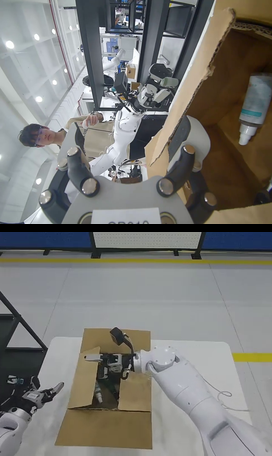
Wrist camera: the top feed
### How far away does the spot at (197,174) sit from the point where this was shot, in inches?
3.0 inches

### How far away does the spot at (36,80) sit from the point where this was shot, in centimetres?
324.7 centimetres

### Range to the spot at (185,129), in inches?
3.4 inches

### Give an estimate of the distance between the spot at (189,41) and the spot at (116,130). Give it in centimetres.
84.3 centimetres

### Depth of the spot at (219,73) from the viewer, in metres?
0.127 metres

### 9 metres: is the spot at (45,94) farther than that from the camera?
No

